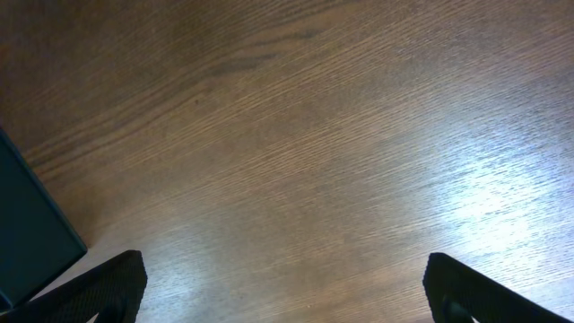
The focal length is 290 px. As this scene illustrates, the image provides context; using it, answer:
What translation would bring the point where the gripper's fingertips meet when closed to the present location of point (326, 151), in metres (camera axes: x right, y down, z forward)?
(0.036, -0.043, 0.157)

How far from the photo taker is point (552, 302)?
271 millimetres

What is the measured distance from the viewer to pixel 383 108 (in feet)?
0.765

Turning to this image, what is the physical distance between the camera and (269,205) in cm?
27.7

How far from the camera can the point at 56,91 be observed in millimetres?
267

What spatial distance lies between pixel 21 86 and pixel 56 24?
0.074 meters

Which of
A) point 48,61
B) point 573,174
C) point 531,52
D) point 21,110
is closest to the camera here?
point 531,52

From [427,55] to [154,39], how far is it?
0.711ft

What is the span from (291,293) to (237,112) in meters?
0.198

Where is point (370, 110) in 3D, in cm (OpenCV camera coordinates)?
(7.0, -4.0, 23.5)

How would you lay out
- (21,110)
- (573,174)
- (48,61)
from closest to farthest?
1. (573,174)
2. (48,61)
3. (21,110)

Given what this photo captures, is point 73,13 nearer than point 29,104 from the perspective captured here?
Yes

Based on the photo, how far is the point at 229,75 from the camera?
0.241 meters

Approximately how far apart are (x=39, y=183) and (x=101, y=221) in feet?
0.243

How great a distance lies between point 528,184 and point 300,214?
19.3cm

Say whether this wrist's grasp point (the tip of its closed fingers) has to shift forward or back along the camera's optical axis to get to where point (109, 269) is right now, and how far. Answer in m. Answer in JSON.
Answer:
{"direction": "back", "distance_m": 0.017}

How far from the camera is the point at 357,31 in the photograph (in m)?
0.217

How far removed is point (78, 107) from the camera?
270 millimetres

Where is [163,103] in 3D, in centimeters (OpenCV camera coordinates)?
(-10.7, -5.0, 25.7)

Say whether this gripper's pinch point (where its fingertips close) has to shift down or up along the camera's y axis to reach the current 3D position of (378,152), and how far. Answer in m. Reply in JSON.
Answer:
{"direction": "up", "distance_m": 0.042}

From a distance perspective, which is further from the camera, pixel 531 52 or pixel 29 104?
pixel 29 104

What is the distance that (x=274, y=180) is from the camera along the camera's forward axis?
268mm

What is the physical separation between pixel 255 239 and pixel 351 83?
173 mm

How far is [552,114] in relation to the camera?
21.8 cm

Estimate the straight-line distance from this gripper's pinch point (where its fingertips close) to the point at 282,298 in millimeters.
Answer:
246

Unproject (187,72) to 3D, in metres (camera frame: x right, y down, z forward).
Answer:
(-0.081, -0.074, 0.245)

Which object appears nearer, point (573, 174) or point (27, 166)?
point (573, 174)
